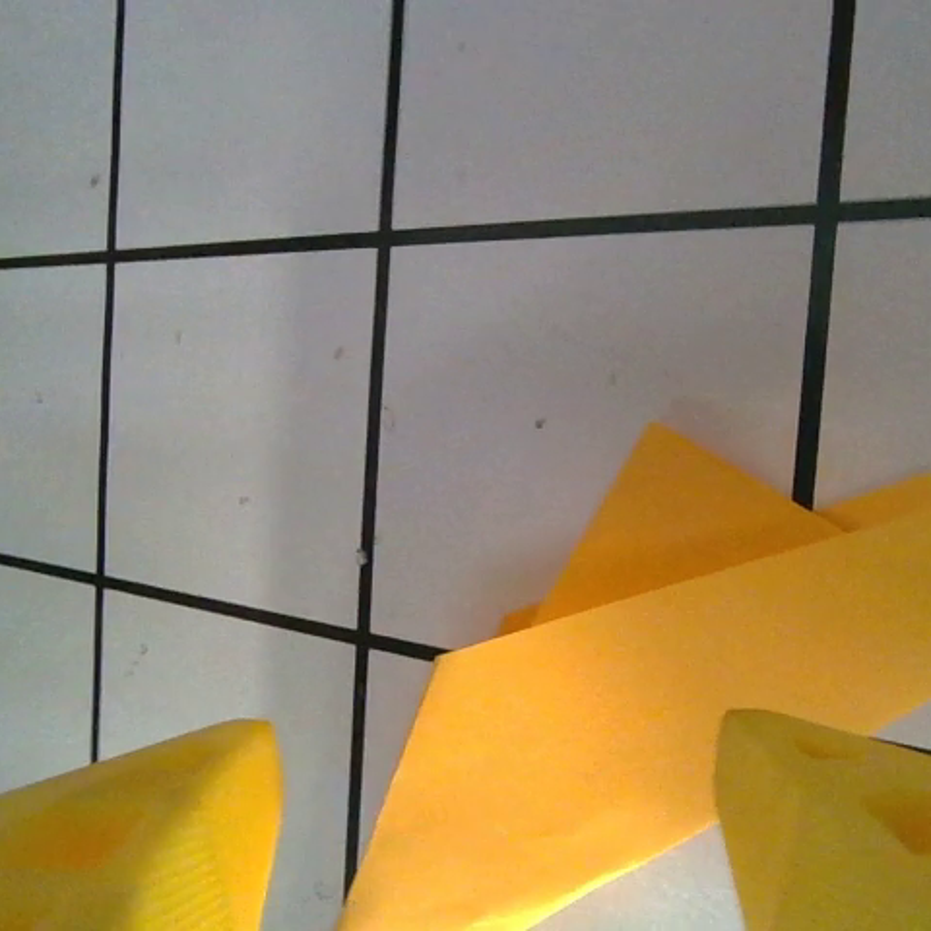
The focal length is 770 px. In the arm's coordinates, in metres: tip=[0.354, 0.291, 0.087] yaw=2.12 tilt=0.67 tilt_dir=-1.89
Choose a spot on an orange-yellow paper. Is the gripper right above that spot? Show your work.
Orange-yellow paper: pixel (536, 790)
Where the gripper would land: (643, 653)
Offset right in the image ≈ -0.021 m
Offset up in the image ≈ -0.029 m
Image right, in the arm's axes = (cos(yaw), sin(yaw)) = (cos(2.12), sin(2.12)) = (-0.522, 0.853)
Image up, in the arm's axes = (-sin(yaw), cos(yaw)) = (-0.853, -0.522)
Move = offset right × image right + offset up × image up = -0.021 × (-0.522, 0.853) + (-0.029) × (-0.853, -0.522) = (0.036, -0.003) m
New position = tip + move = (0.354, 0.291) + (0.036, -0.003) = (0.390, 0.288) m
Distance to move = √(0.036² + (-0.003)²) = 0.036 m
Lined up (within 0.02 m)? 0.036 ≥ 0.02, so no
